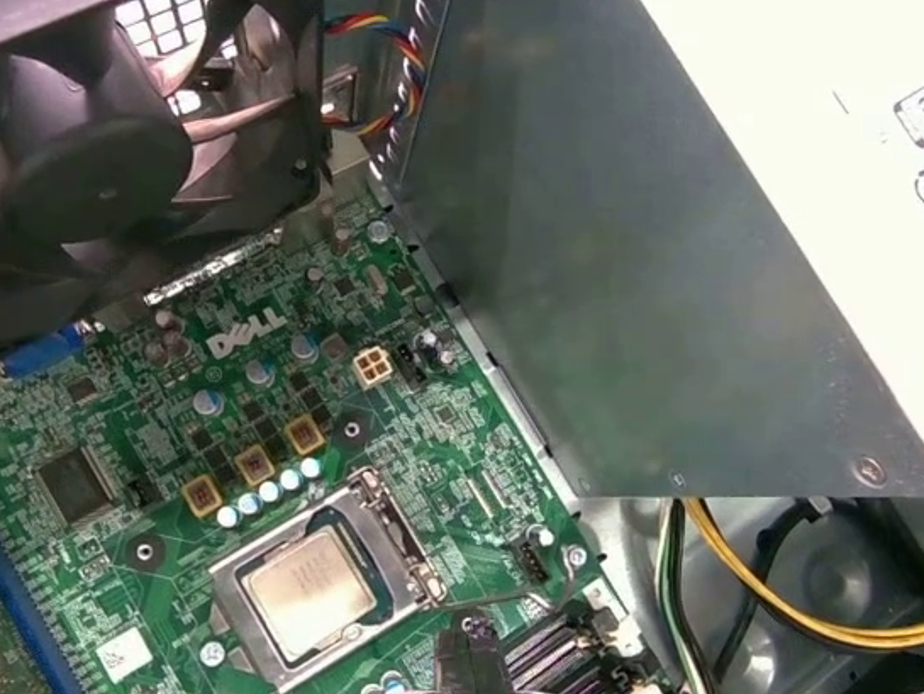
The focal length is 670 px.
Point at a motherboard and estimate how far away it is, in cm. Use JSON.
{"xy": [228, 516], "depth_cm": 20.8}
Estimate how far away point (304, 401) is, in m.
0.23
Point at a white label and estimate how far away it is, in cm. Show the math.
Location: (126, 652)
Edge pixels: (103, 666), (145, 643)
Span in the image = √((145 - 103)² + (666 - 643)²) = 48 px
True span ≈ 1.4 cm
Distance = focal length × true span / span in the image = 670 × 1.4 / 48 = 19.5 cm
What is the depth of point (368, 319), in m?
0.23
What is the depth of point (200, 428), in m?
0.22
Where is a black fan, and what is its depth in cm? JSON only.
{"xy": [53, 190], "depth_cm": 12.0}
